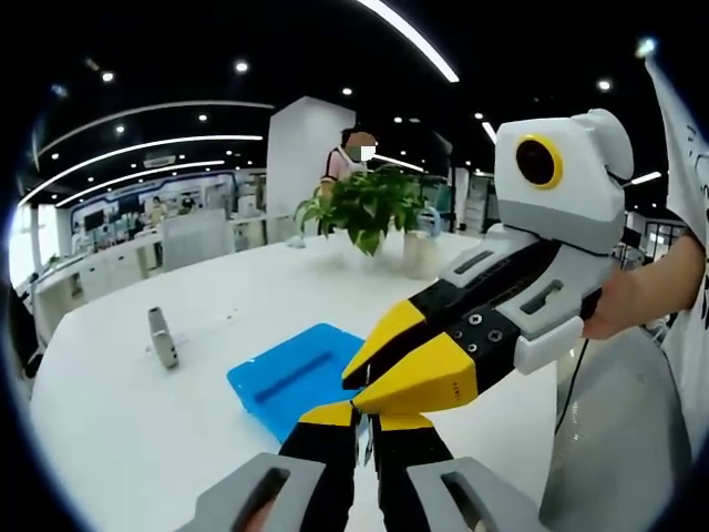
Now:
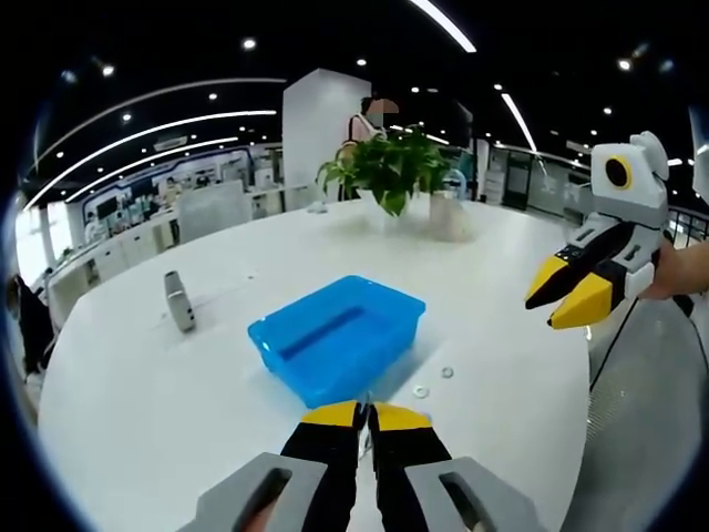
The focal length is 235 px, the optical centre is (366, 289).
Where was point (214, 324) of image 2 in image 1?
[196, 362]
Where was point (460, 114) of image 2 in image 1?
[439, 146]
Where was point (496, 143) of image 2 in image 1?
[476, 171]
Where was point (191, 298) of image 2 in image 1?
[173, 336]
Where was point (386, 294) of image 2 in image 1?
[353, 342]
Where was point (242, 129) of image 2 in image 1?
[228, 153]
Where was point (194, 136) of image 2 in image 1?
[182, 156]
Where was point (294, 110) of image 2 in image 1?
[279, 136]
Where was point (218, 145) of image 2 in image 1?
[205, 168]
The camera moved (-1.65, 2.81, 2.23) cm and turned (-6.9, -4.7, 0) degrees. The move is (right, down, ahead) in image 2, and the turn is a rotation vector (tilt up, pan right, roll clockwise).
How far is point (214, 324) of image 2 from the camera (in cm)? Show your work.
Same point in image 1: (196, 362)
Lens distortion: too large to triangulate
Depth by eye ~ 31.0 cm
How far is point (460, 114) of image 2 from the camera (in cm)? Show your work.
Same point in image 1: (439, 146)
Lens distortion: too large to triangulate
Depth by eye ~ 140.8 cm
